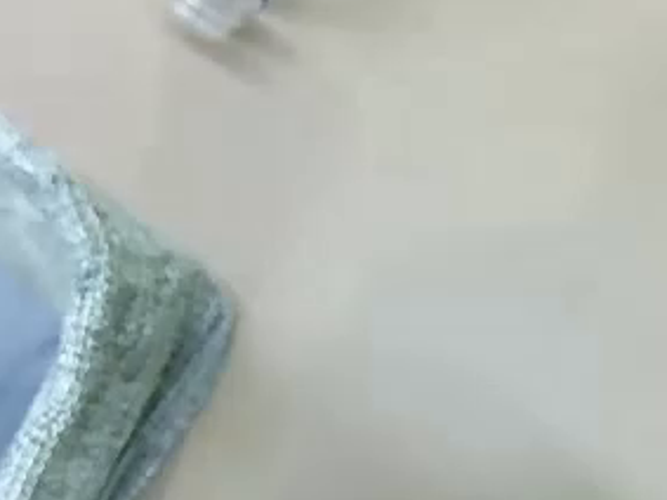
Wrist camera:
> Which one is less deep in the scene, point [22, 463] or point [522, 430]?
point [22, 463]
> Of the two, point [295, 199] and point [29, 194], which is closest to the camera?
point [29, 194]
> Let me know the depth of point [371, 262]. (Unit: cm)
25.6
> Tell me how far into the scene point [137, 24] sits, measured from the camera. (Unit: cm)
27.6
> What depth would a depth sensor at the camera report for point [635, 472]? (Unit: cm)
23.9
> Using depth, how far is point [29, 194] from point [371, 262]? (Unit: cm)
11.8
